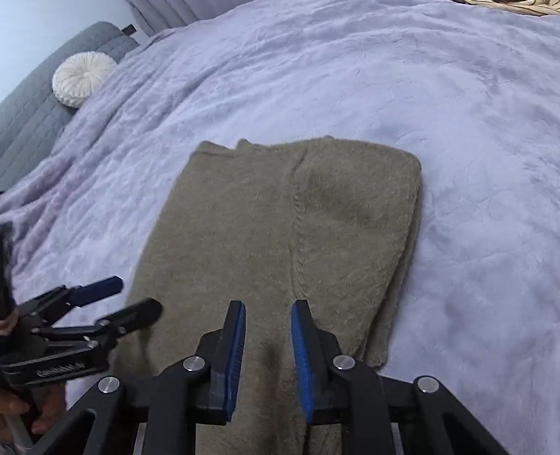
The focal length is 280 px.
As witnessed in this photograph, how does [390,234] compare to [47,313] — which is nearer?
[390,234]

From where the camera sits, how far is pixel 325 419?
6.1 cm

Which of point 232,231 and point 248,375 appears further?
point 232,231

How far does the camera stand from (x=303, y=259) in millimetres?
160

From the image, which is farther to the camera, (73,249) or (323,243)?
(73,249)

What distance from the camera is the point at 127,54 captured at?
1.182 metres

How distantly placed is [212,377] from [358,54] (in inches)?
17.77

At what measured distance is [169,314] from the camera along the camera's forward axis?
17.5 cm

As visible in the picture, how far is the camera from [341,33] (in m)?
0.431

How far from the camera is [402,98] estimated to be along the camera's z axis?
284 millimetres

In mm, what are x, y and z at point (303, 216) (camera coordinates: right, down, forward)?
(15, -7, 179)

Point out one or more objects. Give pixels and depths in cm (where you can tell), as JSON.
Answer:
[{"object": "grey headboard", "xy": [13, 132]}, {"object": "round white cushion", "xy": [84, 78], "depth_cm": 97.7}]

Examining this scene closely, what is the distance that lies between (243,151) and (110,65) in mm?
1375

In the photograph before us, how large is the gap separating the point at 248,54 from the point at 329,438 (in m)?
0.634

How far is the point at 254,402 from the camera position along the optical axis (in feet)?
0.417

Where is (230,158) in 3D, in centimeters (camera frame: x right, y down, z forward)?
(-4.7, -6.7, 26.4)

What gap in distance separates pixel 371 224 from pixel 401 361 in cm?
8.5

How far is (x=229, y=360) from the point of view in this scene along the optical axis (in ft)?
0.253
